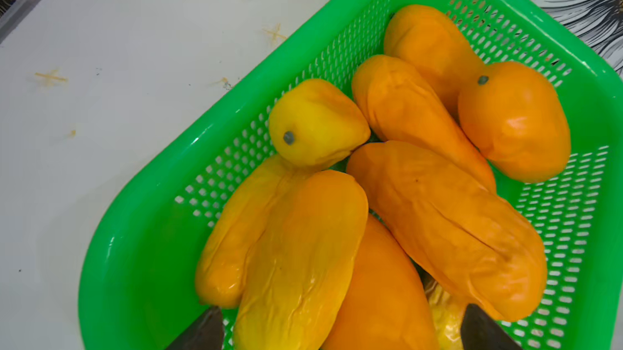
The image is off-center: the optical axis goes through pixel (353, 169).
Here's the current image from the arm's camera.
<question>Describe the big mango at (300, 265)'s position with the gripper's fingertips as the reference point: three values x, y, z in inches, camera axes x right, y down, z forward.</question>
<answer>(-0.9, -0.1, 1.9)</answer>
